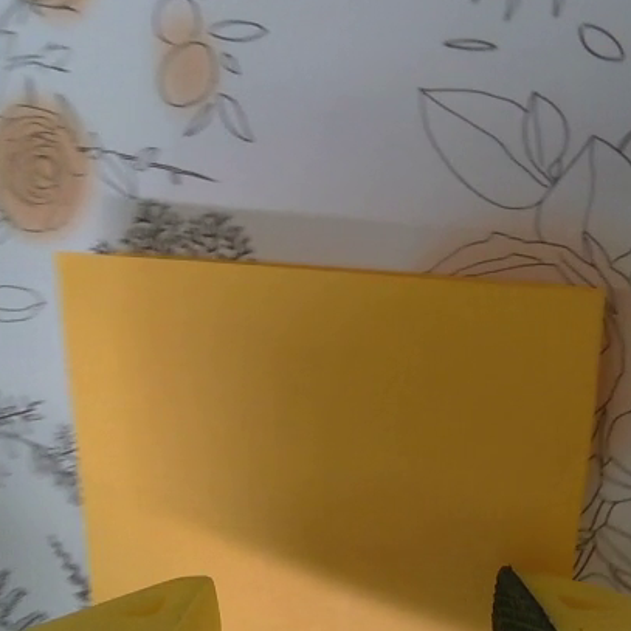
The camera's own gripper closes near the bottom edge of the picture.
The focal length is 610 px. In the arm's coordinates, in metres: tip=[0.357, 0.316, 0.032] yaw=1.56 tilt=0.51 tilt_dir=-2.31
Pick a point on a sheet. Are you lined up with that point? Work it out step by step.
Sheet: pixel (335, 434)
Where the gripper would land: (390, 564)
Gap right in the image ≈ -0.010 m
Gap up in the image ≈ 0.023 m
Image right, in the arm's axes = (cos(yaw), sin(yaw)) = (cos(1.56), sin(1.56)) = (0.011, 1.000)
Image up, in the arm's axes = (-sin(yaw), cos(yaw)) = (-1.000, 0.011)
Move = gap right × image right + gap up × image up = -0.010 × (0.011, 1.000) + 0.023 × (-1.000, 0.011) = (-0.023, -0.010) m
Goal = tip + move = (0.357, 0.316) + (-0.023, -0.010) = (0.334, 0.306) m
Length of the move = √((-0.023)² + (-0.010)²) = 0.025 m
Lined up (within 0.02 m)? 0.025 ≥ 0.02, so no
